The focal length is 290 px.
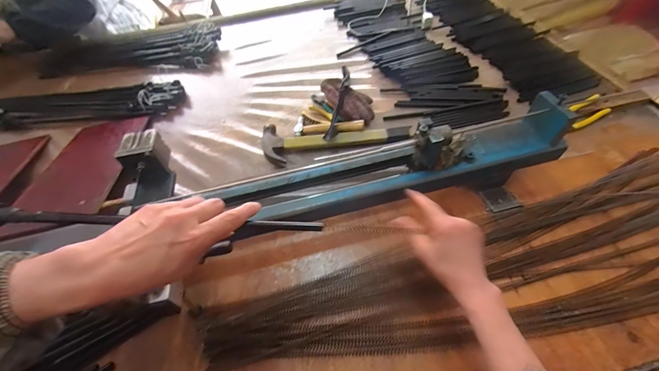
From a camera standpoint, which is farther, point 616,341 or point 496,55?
point 496,55

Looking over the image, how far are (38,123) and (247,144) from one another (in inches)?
24.47

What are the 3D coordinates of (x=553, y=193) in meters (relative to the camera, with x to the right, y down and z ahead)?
(0.409, 0.014, 0.522)

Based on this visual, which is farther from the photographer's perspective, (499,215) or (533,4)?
(533,4)

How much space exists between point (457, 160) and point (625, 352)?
1.059ft

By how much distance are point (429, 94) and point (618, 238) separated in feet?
1.48

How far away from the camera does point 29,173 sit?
0.64 m

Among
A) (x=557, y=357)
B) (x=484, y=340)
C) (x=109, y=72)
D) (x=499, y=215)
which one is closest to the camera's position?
(x=484, y=340)

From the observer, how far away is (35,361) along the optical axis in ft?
1.26

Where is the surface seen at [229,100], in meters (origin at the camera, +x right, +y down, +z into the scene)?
(-0.281, -0.240, 0.806)

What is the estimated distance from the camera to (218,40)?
96.9cm

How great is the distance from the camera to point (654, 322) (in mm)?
385

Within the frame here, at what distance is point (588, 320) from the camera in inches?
15.57

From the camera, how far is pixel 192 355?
39.6 centimetres

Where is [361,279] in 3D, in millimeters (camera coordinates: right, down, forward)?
(51, 148, 452)

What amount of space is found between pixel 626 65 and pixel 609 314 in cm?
220.1

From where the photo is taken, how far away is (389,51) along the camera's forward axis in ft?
2.79

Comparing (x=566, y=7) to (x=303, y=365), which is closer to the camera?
(x=303, y=365)

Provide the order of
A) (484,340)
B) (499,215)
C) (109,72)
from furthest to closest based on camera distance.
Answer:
1. (109,72)
2. (499,215)
3. (484,340)

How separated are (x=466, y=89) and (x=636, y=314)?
0.53m

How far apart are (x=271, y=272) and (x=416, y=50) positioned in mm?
726

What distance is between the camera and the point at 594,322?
39.3 centimetres

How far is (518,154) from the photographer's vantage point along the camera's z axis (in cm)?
47.4
